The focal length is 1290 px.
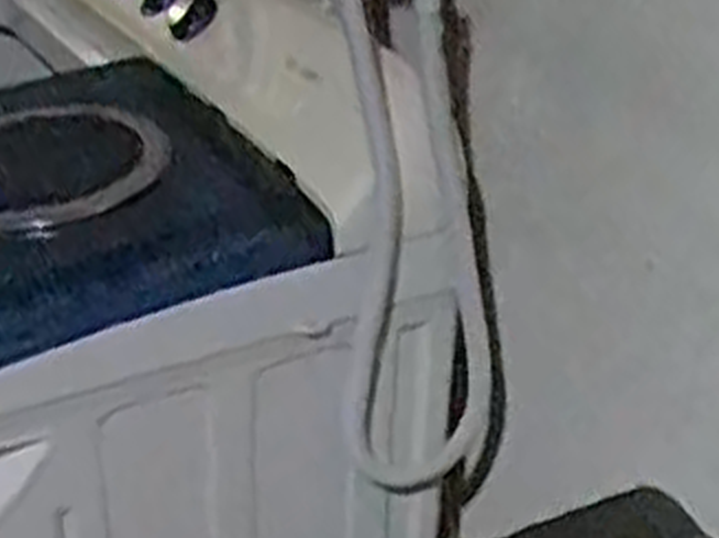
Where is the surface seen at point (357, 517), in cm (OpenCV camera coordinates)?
(-0.2, 21.9, 113.2)

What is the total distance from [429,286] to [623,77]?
8.54 inches

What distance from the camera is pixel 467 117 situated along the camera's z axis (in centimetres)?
116.9

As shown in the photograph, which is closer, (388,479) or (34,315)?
(34,315)

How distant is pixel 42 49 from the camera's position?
1.758 meters

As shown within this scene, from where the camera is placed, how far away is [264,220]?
1.004 m

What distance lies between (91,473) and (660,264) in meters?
0.459

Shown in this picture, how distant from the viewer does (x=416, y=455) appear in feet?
3.708

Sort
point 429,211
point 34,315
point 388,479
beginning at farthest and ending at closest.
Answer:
point 388,479
point 429,211
point 34,315

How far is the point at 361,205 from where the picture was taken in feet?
3.224

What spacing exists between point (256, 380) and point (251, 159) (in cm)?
18.1

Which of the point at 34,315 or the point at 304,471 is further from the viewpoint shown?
the point at 304,471

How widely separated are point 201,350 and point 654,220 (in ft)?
1.158

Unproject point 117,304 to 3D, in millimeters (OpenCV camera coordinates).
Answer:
(-178, 26, 938)

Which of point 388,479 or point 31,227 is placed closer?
point 31,227

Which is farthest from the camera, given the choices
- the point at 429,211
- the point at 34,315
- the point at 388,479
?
the point at 388,479

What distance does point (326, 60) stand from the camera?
3.187ft

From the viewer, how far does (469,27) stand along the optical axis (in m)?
1.101

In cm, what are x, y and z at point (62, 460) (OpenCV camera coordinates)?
(-22.5, 14.5, 95.6)

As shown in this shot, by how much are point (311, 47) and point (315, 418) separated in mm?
298

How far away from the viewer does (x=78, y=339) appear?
92.7cm

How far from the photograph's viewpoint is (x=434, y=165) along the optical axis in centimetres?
101.6

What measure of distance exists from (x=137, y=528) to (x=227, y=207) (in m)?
0.265
